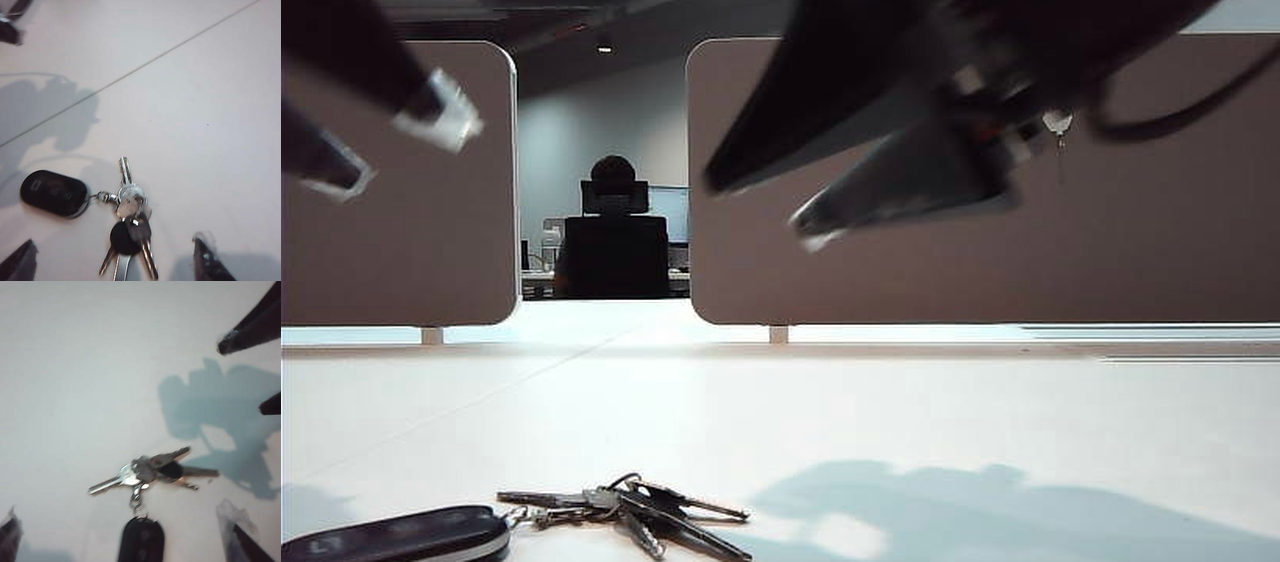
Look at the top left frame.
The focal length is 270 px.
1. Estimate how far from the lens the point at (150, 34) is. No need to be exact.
around 0.36 metres
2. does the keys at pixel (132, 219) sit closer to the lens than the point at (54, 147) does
yes
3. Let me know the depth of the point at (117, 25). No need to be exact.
around 0.39 metres
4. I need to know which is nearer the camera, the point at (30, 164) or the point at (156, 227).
the point at (156, 227)
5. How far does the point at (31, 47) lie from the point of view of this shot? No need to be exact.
around 0.41 metres
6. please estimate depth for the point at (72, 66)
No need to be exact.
around 0.36 metres
